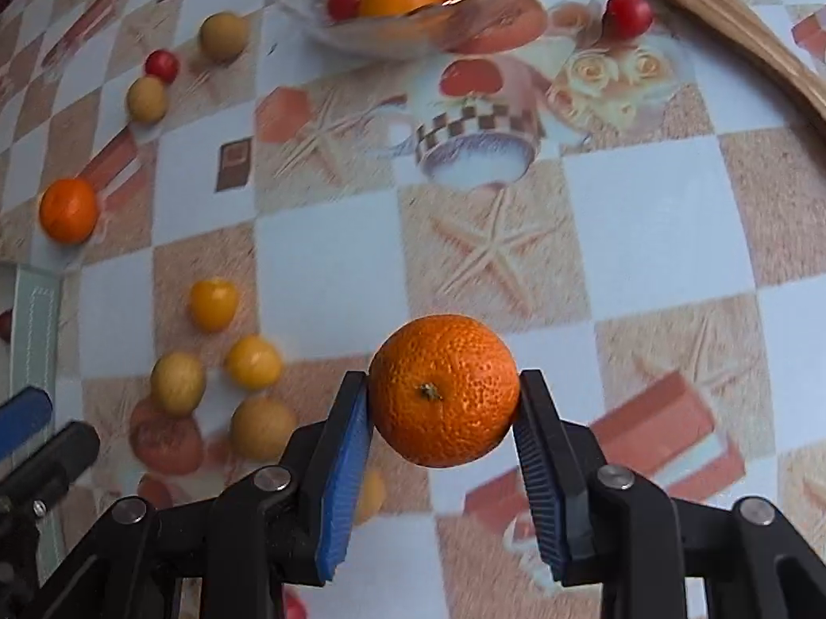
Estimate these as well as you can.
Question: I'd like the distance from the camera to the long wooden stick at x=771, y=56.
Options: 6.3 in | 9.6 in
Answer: 6.3 in

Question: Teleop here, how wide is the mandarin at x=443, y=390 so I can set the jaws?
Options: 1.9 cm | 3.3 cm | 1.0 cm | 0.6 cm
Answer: 3.3 cm

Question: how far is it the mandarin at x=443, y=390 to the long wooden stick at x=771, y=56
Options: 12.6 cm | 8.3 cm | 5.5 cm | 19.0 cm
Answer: 19.0 cm

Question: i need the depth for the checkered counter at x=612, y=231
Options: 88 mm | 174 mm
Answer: 174 mm

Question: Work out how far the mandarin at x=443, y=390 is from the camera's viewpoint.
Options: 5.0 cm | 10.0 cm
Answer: 10.0 cm

